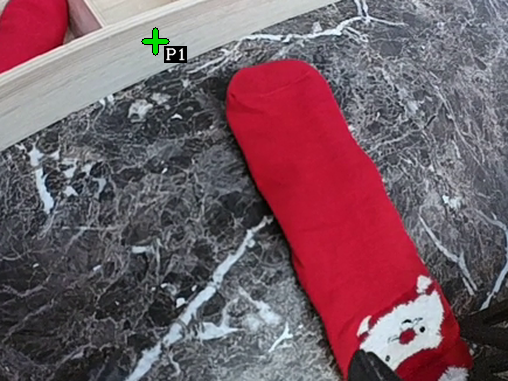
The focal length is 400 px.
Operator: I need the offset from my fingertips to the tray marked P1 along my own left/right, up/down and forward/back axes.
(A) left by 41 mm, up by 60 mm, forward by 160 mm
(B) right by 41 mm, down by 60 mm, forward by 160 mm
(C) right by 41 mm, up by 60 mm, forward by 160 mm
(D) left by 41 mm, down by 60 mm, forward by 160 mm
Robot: (A)
